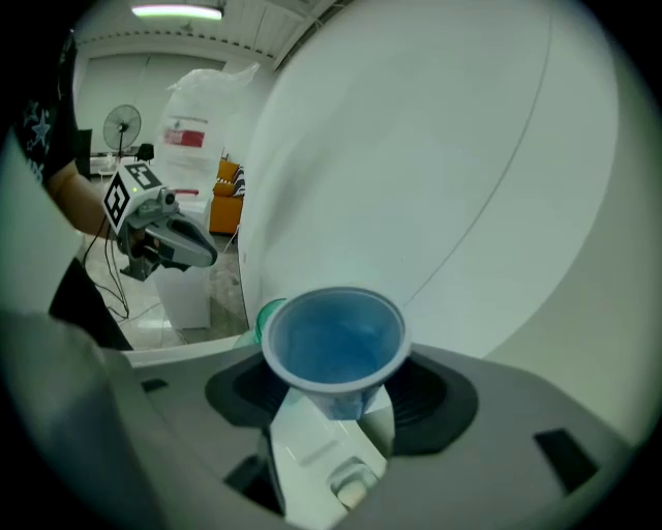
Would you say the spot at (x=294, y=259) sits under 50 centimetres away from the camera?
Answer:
yes
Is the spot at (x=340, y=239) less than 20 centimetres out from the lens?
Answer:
no
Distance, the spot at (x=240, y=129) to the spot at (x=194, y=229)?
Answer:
approximately 320.1 centimetres
